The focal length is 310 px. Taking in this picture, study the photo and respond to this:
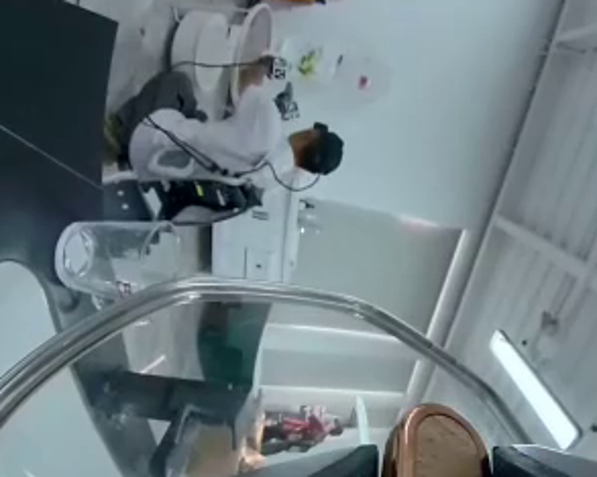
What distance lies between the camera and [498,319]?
101.28 inches

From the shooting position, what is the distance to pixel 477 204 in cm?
285.8

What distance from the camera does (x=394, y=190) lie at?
2.902m

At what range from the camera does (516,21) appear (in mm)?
2229

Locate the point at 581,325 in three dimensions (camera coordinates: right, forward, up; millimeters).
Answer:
(1928, 1487, -562)

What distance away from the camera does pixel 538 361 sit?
1.806 m

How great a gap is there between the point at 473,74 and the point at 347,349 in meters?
3.328

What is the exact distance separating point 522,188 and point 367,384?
3.166 metres

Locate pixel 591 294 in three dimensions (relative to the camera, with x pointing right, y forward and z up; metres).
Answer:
(1.962, 1.456, -0.322)

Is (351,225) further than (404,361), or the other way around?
(404,361)

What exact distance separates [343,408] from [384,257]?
236.9 cm

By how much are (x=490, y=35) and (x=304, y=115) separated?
1844 millimetres

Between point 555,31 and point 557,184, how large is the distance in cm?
165.9

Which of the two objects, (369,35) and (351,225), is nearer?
(369,35)

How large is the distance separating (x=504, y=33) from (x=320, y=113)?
6.133 ft

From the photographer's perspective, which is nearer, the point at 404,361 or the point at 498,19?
the point at 498,19

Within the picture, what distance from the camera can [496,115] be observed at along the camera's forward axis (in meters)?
2.552

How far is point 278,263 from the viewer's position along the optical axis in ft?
8.982

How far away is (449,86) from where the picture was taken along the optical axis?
2.533 metres

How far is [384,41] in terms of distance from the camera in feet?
8.146

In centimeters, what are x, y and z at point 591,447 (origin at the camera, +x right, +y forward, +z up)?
(178.2, 108.5, -135.4)
